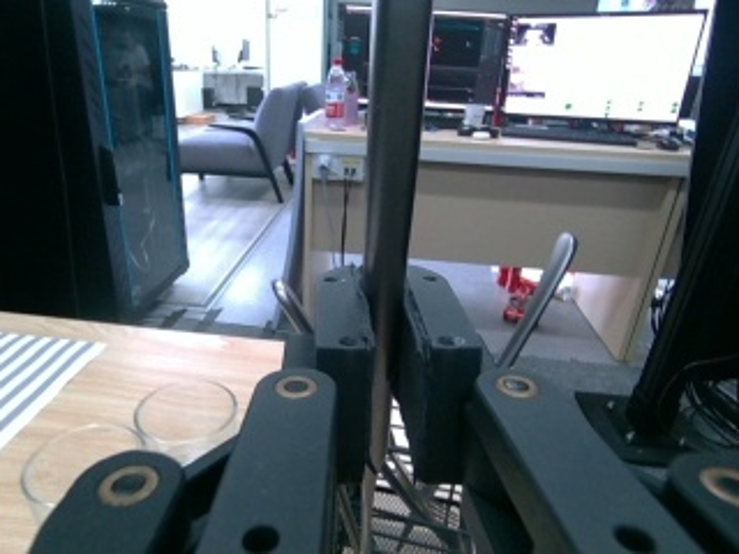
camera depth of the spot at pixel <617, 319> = 6.3ft.
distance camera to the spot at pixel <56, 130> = 4.3ft.
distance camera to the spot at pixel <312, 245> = 5.9ft.
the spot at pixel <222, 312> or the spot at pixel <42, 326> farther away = The spot at pixel <222, 312>.
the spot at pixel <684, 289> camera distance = 4.3ft.
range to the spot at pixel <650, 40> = 5.7ft.
